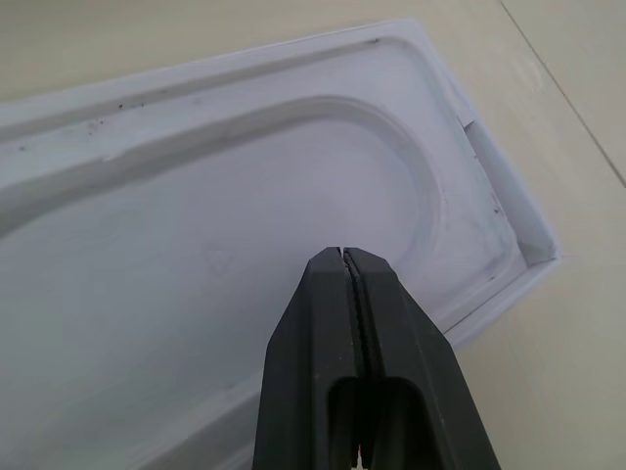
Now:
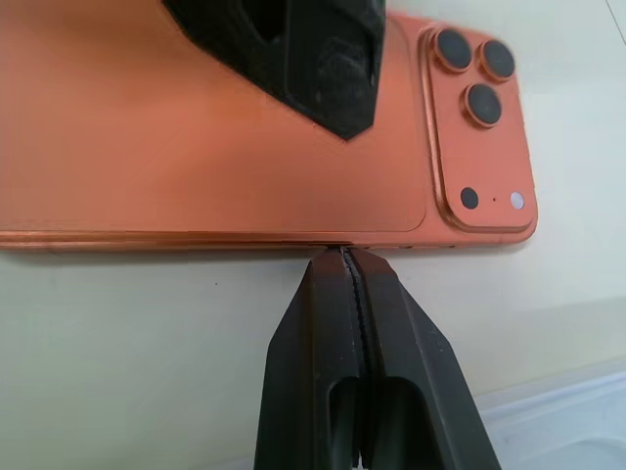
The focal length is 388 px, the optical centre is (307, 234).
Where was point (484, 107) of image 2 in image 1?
out of view
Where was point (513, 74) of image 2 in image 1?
out of view
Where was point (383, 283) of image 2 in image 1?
on the gripper
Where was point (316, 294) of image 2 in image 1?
on the gripper
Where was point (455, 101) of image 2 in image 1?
out of view
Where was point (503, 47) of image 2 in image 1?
out of view
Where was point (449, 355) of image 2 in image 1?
on the gripper
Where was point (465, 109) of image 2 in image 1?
out of view
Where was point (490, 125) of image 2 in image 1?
out of view
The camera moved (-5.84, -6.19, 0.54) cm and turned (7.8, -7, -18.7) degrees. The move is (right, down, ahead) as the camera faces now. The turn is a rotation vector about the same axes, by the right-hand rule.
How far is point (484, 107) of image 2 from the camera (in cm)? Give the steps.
In image 1: out of view, so can't triangulate
Depth ≈ 12.3 cm
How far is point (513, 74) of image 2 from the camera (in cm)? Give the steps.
In image 1: out of view, so can't triangulate
Depth ≈ 13.6 cm
